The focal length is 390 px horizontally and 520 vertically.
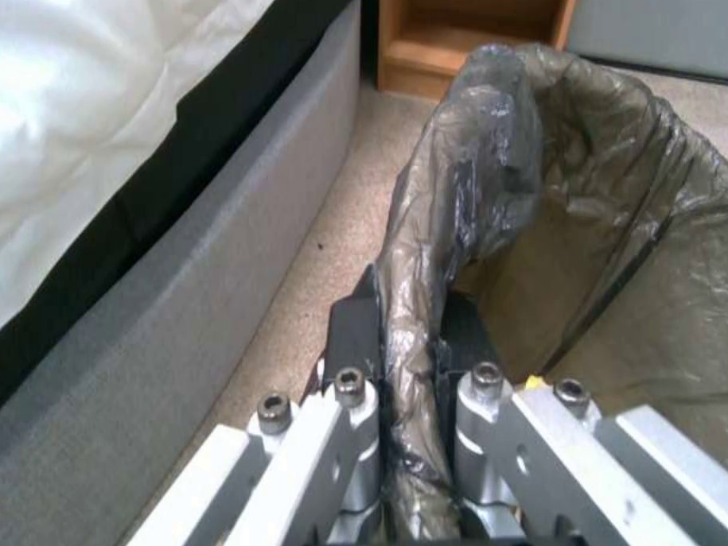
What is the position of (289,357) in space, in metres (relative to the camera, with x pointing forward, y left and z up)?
(0.528, 0.102, -0.086)

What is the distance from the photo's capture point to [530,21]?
41.01 inches

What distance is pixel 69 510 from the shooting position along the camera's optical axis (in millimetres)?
337

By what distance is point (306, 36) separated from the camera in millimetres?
579

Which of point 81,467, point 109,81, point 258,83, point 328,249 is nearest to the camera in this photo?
point 109,81

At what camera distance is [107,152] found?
0.256 m

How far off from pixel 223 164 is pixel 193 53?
5.99 inches

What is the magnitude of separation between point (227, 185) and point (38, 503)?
0.905ft

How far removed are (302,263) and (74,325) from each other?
1.140ft

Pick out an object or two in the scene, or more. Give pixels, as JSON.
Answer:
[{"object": "liner", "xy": [412, 329]}]

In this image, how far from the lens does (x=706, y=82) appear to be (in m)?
0.904

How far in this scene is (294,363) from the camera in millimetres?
525

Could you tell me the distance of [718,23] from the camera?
0.887m

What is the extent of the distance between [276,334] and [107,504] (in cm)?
24.0

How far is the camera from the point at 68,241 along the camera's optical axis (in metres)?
0.257

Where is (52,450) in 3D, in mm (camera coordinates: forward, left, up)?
(300, 246, -105)

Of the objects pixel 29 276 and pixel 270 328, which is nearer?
pixel 29 276

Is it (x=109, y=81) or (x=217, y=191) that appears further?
(x=217, y=191)
